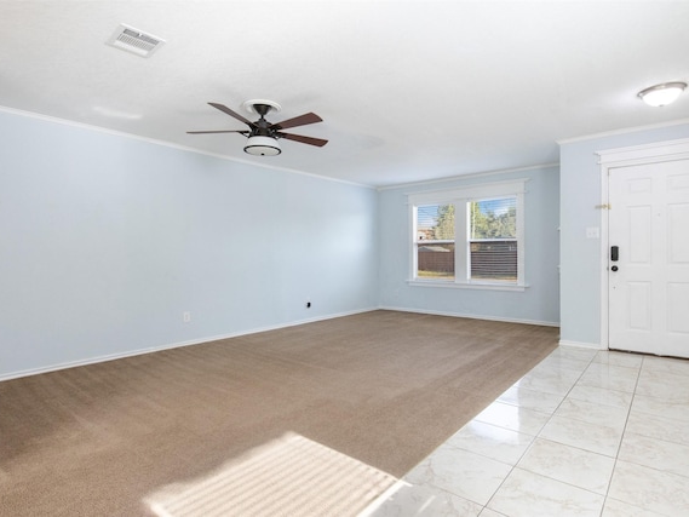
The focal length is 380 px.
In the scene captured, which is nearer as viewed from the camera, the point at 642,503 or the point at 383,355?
the point at 642,503

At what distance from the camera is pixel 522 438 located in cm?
226

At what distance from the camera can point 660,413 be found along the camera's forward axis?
100 inches

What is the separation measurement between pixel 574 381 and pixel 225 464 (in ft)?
9.37

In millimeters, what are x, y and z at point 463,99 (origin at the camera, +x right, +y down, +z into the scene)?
(1035, -1379, 3263)

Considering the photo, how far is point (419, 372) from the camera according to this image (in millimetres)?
3600

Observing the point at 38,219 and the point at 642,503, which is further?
the point at 38,219

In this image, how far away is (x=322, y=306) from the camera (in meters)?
6.58

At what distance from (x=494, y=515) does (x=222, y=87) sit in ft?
10.8

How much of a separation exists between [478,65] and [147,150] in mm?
3715

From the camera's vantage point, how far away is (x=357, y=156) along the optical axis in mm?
5231

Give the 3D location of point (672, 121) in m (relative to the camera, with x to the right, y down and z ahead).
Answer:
(3.36, -1.40, 3.75)

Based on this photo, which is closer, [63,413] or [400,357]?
[63,413]

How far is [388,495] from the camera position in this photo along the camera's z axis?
1.78m

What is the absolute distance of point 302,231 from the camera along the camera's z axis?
6233 millimetres

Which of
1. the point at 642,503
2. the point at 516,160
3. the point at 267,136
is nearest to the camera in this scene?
the point at 642,503

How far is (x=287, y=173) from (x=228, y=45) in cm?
356

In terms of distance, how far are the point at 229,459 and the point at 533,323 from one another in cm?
511

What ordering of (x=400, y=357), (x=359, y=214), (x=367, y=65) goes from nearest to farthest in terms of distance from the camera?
(x=367, y=65) → (x=400, y=357) → (x=359, y=214)

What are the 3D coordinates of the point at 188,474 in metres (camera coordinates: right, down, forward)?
(-0.81, 1.13, 2.02)

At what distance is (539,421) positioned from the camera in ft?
8.14

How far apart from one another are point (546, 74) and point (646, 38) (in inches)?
24.1

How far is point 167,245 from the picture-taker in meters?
4.68
